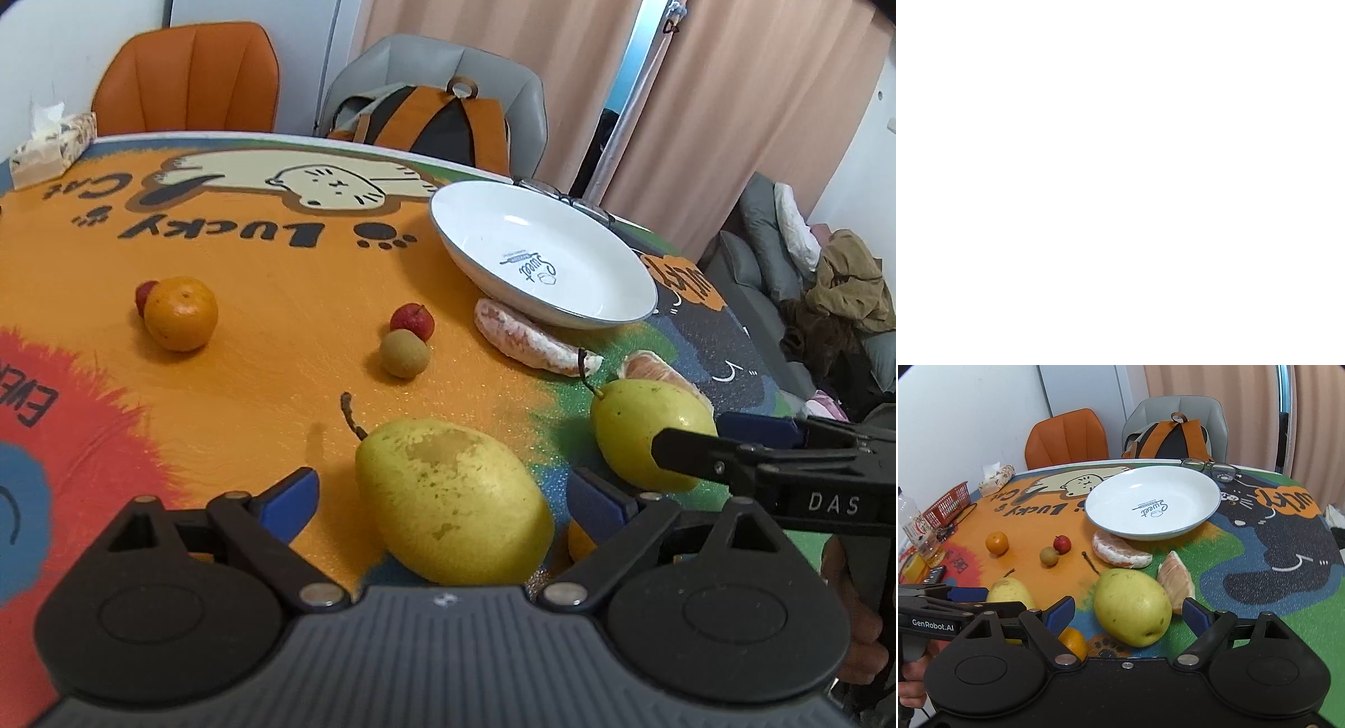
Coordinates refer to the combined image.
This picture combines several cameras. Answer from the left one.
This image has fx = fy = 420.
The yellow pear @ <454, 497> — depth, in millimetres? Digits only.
133
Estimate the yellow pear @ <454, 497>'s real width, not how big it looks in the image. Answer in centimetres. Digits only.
7.6
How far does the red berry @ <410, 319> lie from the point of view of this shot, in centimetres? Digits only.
24.2
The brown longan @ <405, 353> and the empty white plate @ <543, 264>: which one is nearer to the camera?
brown longan
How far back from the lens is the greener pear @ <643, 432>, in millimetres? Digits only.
195
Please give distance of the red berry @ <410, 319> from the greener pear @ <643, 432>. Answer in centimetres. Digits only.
14.4
